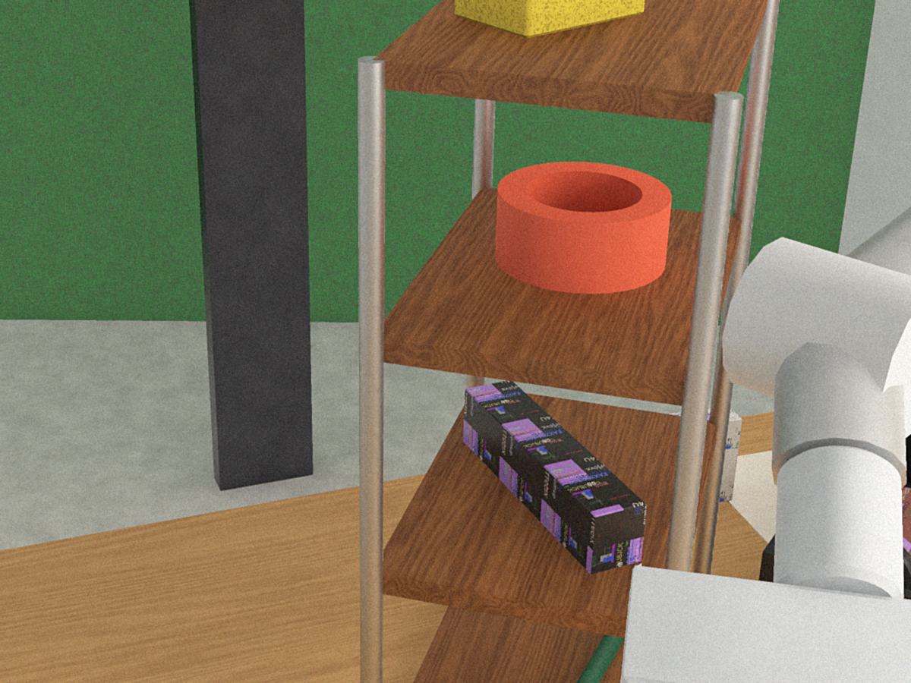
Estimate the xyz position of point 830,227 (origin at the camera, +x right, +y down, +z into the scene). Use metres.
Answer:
(0.919, -0.280, 3.712)

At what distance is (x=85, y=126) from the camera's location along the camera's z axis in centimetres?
353.6

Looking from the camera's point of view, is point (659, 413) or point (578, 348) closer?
point (578, 348)

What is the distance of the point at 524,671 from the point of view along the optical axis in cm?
115.1

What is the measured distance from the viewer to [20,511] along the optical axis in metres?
2.978

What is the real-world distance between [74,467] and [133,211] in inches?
30.07

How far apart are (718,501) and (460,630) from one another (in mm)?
227

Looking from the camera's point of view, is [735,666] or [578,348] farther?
[578,348]

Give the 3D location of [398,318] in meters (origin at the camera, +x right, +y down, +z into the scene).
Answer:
(-0.034, -0.014, 0.923)

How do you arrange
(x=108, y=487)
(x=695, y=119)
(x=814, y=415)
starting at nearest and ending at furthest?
(x=814, y=415) < (x=695, y=119) < (x=108, y=487)

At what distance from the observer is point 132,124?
3537 mm

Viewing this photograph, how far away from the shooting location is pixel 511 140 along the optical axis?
11.767 feet

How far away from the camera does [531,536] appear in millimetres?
1015

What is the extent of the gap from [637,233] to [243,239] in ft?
6.429

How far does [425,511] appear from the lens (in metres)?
1.039

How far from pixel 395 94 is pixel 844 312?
2.983 meters

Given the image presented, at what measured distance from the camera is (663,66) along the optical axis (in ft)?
2.715
